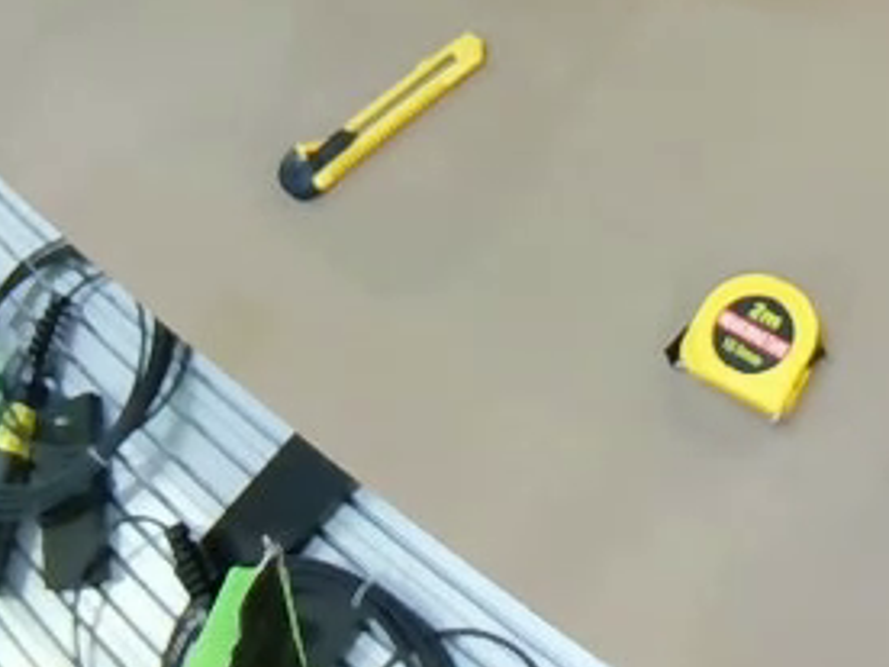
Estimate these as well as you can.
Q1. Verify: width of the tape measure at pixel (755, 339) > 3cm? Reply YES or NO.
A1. YES

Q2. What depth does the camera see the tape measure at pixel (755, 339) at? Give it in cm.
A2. About 53.4cm.

